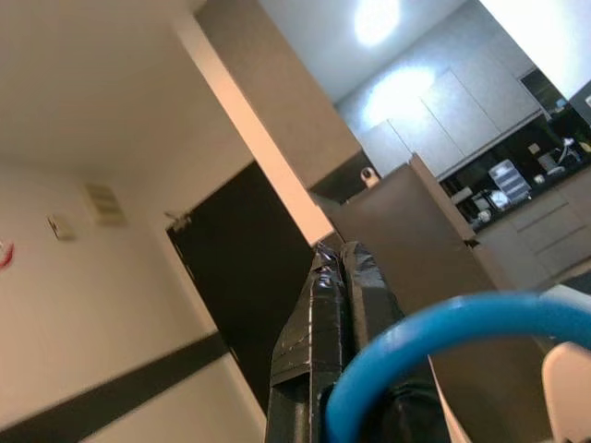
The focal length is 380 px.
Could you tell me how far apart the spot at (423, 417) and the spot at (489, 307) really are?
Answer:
Around 2.6 cm.
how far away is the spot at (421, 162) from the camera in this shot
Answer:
Around 135.5 cm.
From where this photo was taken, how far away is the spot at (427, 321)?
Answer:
Around 6.8 cm.
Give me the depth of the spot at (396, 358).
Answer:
Around 6.4 cm.
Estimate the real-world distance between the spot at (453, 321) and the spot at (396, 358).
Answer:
Around 1.4 cm.
